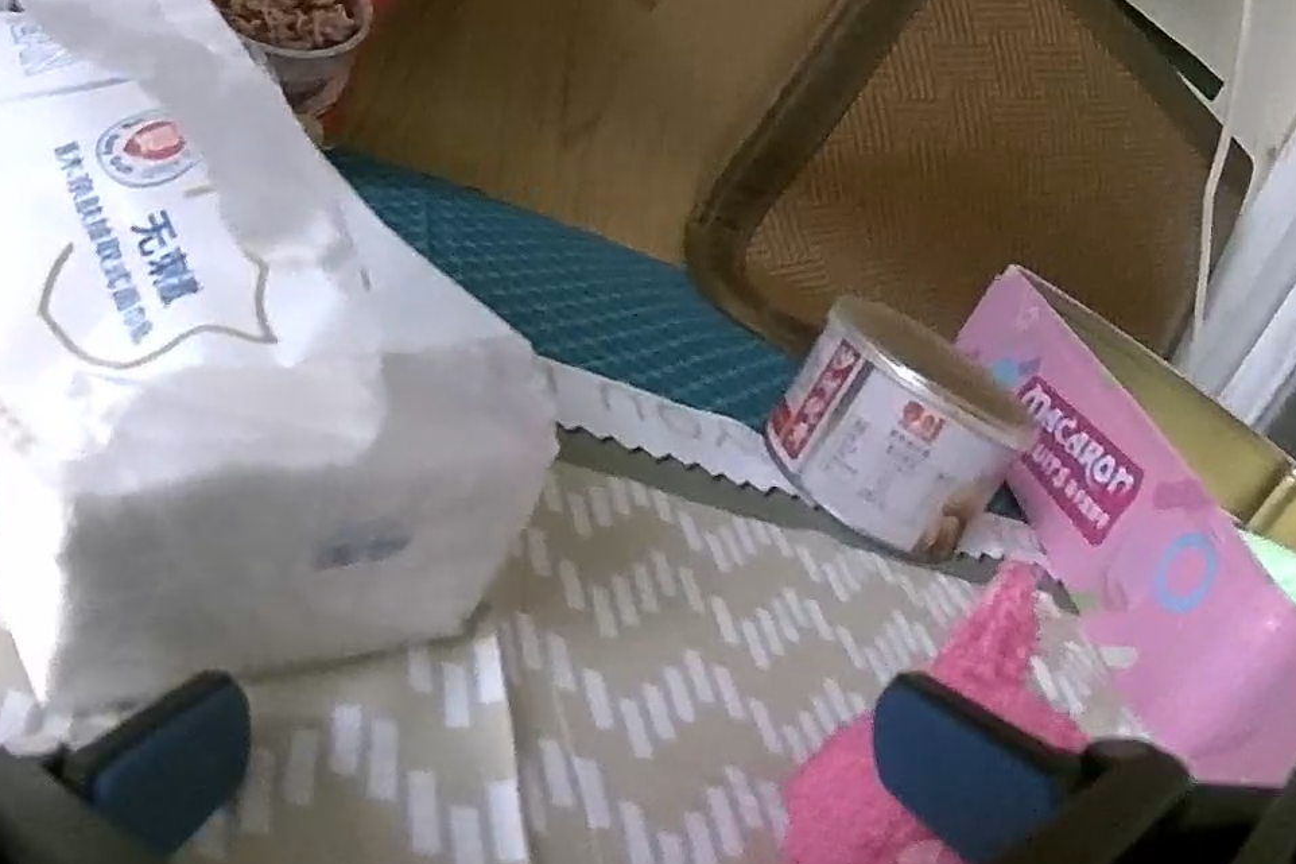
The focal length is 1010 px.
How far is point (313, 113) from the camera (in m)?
0.355
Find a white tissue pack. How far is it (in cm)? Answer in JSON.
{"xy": [229, 361], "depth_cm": 12.7}
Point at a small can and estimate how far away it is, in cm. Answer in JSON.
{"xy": [900, 427], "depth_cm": 30.0}
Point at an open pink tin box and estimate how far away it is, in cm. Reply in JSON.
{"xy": [1225, 603], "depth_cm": 27.6}
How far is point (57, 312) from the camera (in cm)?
12.8
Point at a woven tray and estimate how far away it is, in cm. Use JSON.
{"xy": [955, 131], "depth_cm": 51.5}
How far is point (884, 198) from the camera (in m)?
0.535
